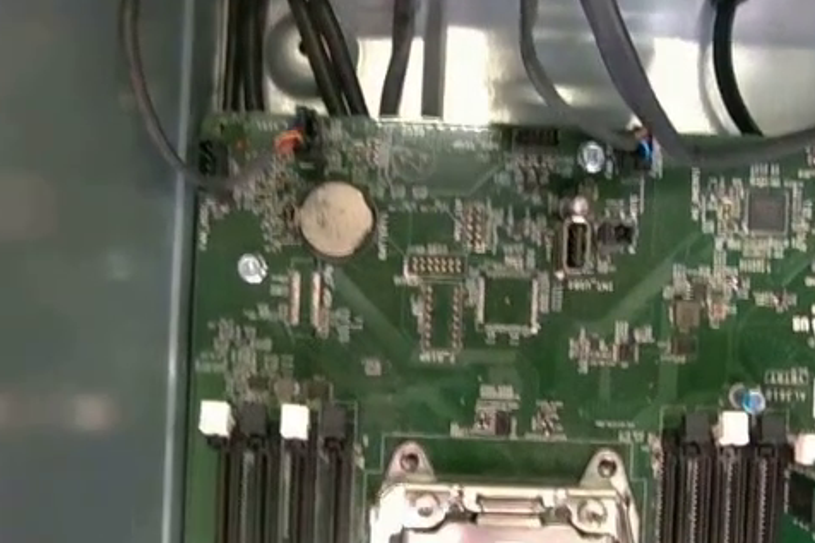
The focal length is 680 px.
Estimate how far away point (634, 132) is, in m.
0.18
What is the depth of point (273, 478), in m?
0.19
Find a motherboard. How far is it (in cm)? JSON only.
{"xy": [473, 305], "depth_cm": 19.2}
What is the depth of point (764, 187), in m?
0.20
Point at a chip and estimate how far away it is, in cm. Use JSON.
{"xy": [766, 208], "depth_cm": 19.5}
